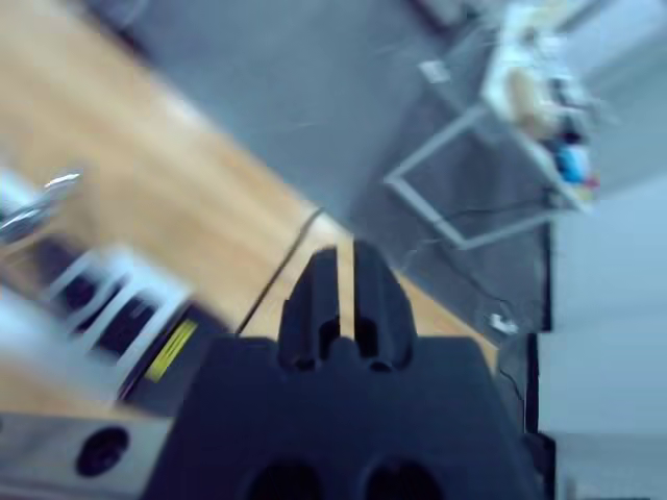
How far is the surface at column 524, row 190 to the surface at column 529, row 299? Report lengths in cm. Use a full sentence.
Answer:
The distance of the surface at column 524, row 190 from the surface at column 529, row 299 is about 117.2 cm.
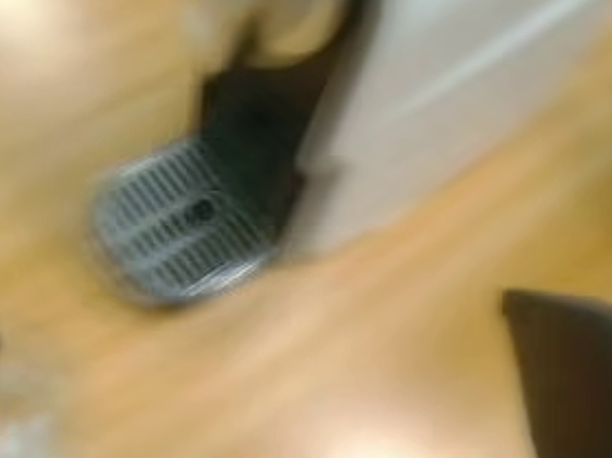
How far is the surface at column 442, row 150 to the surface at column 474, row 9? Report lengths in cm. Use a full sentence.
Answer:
The distance of the surface at column 442, row 150 from the surface at column 474, row 9 is about 11.3 cm.
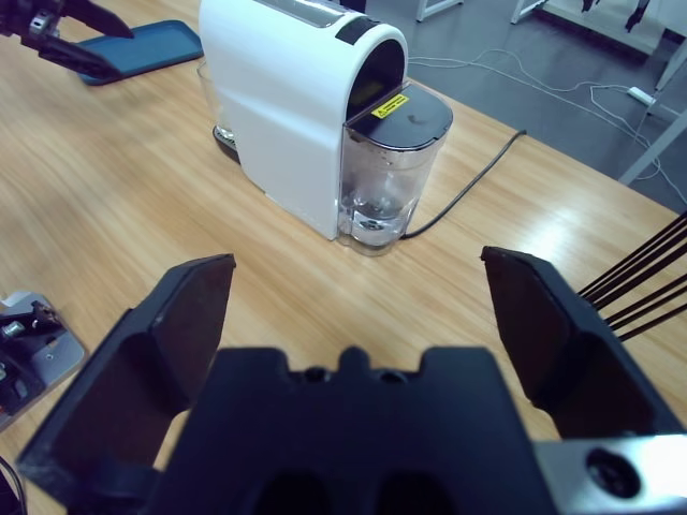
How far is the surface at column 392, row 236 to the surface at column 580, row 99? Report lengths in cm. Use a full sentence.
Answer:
The distance of the surface at column 392, row 236 from the surface at column 580, row 99 is about 263.2 cm.
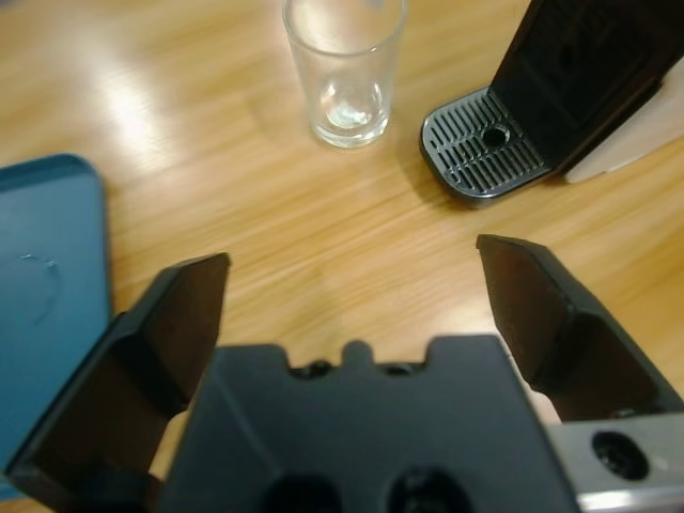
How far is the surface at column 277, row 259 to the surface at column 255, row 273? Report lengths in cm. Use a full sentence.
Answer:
The distance of the surface at column 277, row 259 from the surface at column 255, row 273 is about 1.8 cm.
